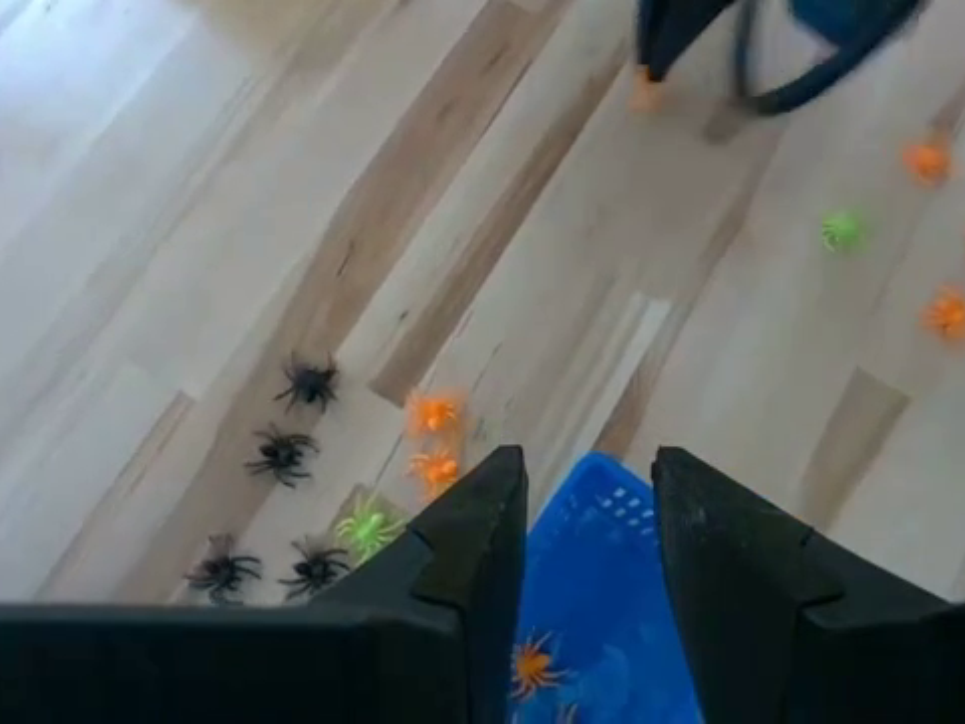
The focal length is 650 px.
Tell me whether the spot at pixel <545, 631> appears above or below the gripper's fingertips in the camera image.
below

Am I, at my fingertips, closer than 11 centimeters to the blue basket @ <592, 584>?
no

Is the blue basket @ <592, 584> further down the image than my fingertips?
yes

